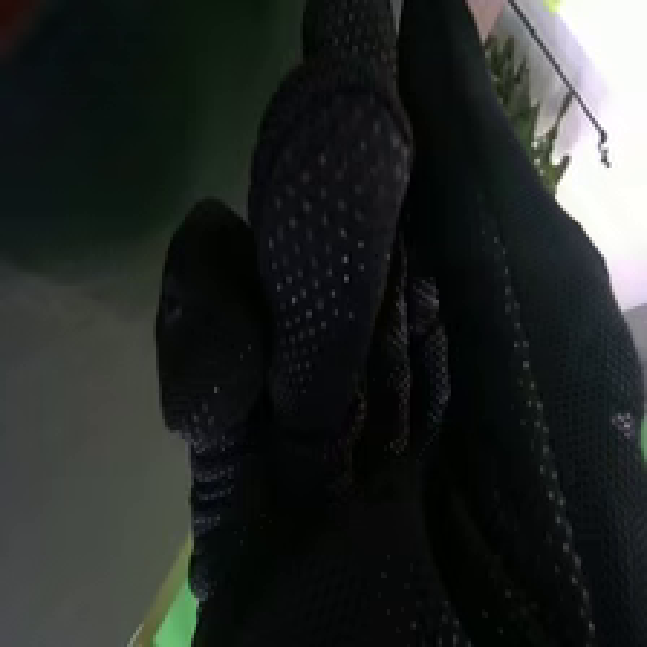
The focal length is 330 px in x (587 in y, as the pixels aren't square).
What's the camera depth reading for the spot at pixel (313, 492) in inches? 2.6 inches
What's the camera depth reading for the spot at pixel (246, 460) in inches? 2.7 inches
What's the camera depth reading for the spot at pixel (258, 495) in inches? 2.7 inches
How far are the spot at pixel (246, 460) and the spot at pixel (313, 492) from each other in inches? 0.6 inches
